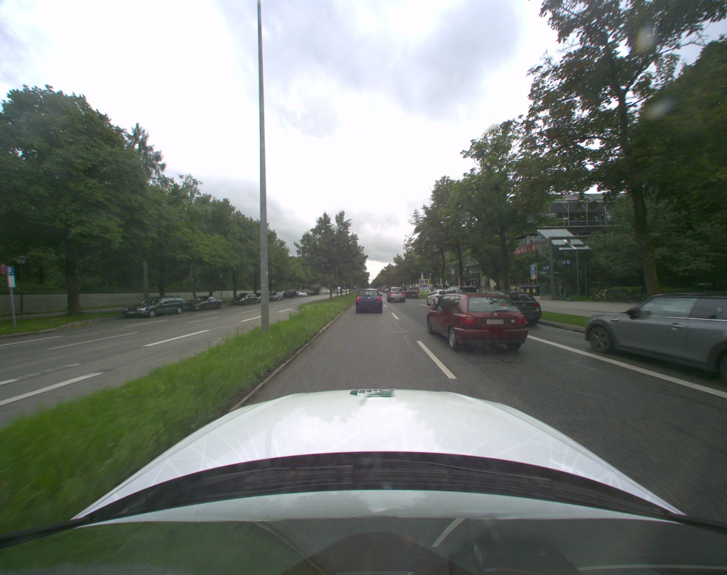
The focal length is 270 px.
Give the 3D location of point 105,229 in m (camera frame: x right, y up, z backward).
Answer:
(-15.28, 3.25, -15.81)

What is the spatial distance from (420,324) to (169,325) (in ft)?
40.2

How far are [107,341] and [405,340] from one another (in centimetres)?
989

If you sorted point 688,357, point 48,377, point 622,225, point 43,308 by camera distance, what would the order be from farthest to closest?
point 43,308, point 622,225, point 48,377, point 688,357

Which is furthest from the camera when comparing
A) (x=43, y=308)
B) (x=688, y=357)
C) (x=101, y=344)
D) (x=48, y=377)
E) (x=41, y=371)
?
(x=43, y=308)

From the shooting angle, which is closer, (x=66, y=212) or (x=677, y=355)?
(x=677, y=355)

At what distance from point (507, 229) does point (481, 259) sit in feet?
123

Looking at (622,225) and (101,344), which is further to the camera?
(622,225)

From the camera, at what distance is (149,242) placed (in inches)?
756

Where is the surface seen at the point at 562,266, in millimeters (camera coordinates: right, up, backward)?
(16806, 1665, -23587)

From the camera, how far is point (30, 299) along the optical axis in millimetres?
24438

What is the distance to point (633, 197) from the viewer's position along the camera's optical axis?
8259 millimetres

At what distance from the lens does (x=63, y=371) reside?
5.46 meters

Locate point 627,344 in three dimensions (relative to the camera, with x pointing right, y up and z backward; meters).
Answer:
(5.42, -1.21, -5.68)

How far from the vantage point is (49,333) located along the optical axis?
12.3 m

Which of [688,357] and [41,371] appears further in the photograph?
[41,371]

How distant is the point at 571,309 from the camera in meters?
15.6

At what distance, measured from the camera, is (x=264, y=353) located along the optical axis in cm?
517

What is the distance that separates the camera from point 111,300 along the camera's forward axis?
32.4 meters

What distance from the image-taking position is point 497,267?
5443 centimetres

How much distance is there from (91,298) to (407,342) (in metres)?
38.7

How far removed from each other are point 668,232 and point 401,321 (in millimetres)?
21219

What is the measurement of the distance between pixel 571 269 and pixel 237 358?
3047 cm
